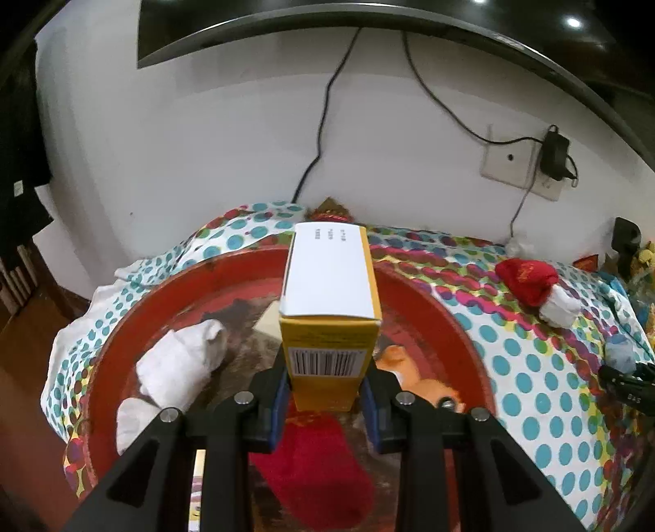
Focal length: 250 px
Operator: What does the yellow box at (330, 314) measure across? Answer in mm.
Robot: Close to 28 millimeters.
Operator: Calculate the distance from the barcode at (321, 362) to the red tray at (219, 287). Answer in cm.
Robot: Just about 21.5 centimeters.
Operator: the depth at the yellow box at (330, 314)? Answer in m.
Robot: Looks like 0.068 meters.
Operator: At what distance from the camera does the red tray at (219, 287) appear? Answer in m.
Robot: Looks like 0.263 meters.
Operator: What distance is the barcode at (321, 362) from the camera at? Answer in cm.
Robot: 8.2 centimeters.
